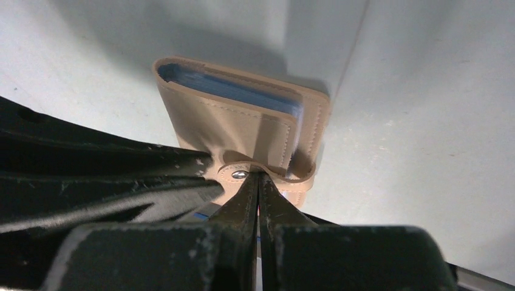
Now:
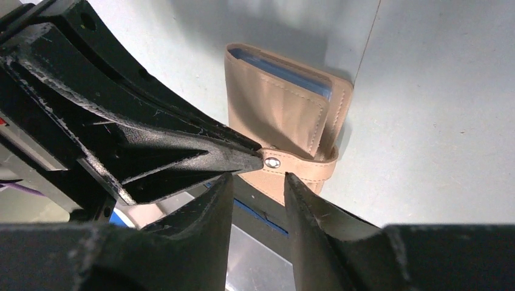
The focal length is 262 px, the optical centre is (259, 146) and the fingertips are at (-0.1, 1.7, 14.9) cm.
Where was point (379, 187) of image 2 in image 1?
[362, 201]
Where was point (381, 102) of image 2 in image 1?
[365, 124]
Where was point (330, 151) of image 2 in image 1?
[307, 170]
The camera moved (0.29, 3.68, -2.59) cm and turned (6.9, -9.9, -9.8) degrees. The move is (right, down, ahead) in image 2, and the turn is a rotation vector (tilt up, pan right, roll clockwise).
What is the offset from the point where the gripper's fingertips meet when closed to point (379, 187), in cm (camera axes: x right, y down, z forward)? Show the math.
In image 1: (362, 201)
Lens distortion: small
With the camera's turn undone = (362, 201) rotated by (-6.9, 9.9, 9.8) degrees = (408, 265)
Disparity in y = 265 − 187 = 78 px
Pixels from centre = 265 − 146 = 119 px
Depth = (focal length × move down − pixels from centre × move ahead) / disparity = (262 × 3.68 − 119 × (-2.59)) / 78 = (964.16 − (-308.21)) / 78 = 1272.37 / 78 = 16.3 cm
Right of the camera = (x − centre x) × depth / focal length = (379 − 259) × 16.3 / 262 = 7.5 cm
Down from the camera = (y − centre y) × depth / focal length = (187 − 146) × 16.3 / 262 = 2.6 cm
From the fingertips = (right, down, depth) − fingertips = (7.5, 2.6, 16.3) − (-0.1, 1.7, 14.9) = (7.6, 0.9, 1.4) cm
Is that point where the fingertips would close? no
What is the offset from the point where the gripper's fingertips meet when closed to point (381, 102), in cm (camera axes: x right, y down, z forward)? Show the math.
In image 1: (365, 124)
Lens distortion: small
With the camera's turn undone = (365, 124) rotated by (-6.9, 9.9, 9.8) degrees = (422, 179)
Disparity in y = 179 − 102 = 77 px
Pixels from centre = 179 − 146 = 33 px
Depth = (focal length × move down − pixels from centre × move ahead) / disparity = (262 × 3.68 − 33 × (-2.59)) / 77 = (964.16 − (-85.47)) / 77 = 1049.63 / 77 = 13.6 cm
Right of the camera = (x − centre x) × depth / focal length = (381 − 259) × 13.6 / 262 = 6.3 cm
Down from the camera = (y − centre y) × depth / focal length = (102 − 146) × 13.6 / 262 = -2.3 cm
From the fingertips = (right, down, depth) − fingertips = (6.3, -2.3, 13.6) − (-0.1, 1.7, 14.9) = (6.4, -4.0, -1.3) cm
Is that point where the fingertips would close? no
